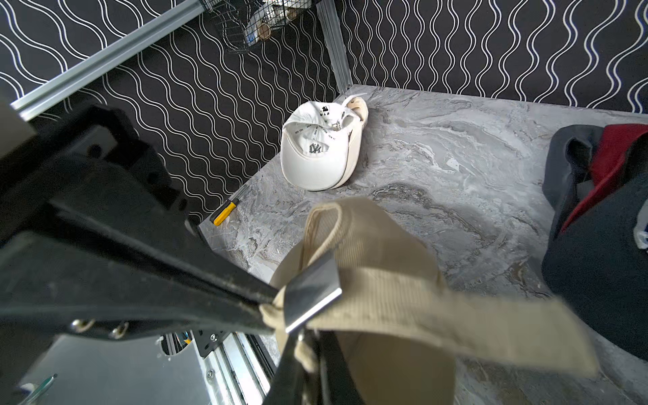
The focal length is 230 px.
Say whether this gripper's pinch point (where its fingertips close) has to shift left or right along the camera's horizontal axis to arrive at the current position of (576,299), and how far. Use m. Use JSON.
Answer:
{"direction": "right", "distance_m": 0.301}

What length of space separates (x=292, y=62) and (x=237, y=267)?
812 millimetres

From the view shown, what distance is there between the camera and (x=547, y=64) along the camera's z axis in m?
0.47

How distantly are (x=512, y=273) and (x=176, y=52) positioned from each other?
788 mm

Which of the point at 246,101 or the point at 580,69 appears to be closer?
the point at 580,69

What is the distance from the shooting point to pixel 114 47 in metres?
0.47

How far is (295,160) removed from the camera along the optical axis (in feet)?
1.90

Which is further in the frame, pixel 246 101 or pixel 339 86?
pixel 339 86

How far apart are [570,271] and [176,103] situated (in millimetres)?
786

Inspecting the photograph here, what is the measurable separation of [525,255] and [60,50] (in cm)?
87.8

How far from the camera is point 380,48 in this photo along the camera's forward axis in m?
0.72

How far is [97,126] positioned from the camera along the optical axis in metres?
0.09

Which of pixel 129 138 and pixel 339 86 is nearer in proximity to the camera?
pixel 129 138

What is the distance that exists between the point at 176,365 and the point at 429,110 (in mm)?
787

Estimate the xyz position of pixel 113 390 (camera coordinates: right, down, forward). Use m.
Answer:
(-0.381, 0.341, 0.429)

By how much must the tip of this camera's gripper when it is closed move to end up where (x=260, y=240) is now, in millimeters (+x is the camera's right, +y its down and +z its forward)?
(-130, 43, 446)

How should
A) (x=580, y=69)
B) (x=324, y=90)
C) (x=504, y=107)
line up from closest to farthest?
(x=580, y=69), (x=504, y=107), (x=324, y=90)

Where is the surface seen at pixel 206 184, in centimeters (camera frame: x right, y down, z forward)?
(-33.6, -3.9, 70.7)

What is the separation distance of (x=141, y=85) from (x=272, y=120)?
36.3cm

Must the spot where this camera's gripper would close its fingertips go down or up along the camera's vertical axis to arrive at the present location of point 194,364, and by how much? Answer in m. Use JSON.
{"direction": "down", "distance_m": 0.227}

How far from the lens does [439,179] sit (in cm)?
46.6

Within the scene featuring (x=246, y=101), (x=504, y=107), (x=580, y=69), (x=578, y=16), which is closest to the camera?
(x=578, y=16)

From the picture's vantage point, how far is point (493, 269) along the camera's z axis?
33.4 cm

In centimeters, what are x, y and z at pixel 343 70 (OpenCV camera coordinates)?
(11.2, -46.2, 87.5)

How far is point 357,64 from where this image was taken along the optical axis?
2.718 feet

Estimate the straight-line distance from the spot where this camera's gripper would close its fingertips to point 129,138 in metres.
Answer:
0.11

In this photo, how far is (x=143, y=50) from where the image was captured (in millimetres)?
514
